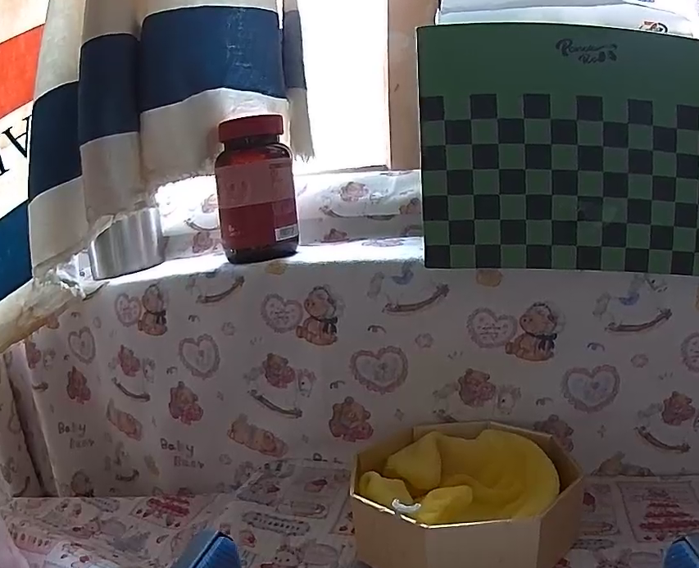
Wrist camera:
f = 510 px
What's the depth to the surface at column 565, row 48? (Unit: millimeters) Roughly is fine. Number only. 219
Depth reading at the surface at column 497, row 223? (Unit: millimeters) Roughly is fine. Number only. 251
camera to the surface at column 465, row 561 distance pls
(Unit: millimeters) Roughly is fine. Number only. 191
Straight-line distance, the surface at column 125, row 476 to the surface at column 497, row 223? (Unit: millimeters) Roughly is fine. Number only. 386
Could you estimate how far the surface at column 101, row 136 is from the camera? (Unit: millimeters) Roughly is fine. Number only. 273
Need depth of the surface at column 642, row 267 from the camera. (Unit: millimeters) Roughly is fine. Number only. 233
Going by depth from the camera, is the surface at column 218, row 298 the nearer one relative to the surface at column 125, row 476? Write 1 for yes and 0 for no. 1
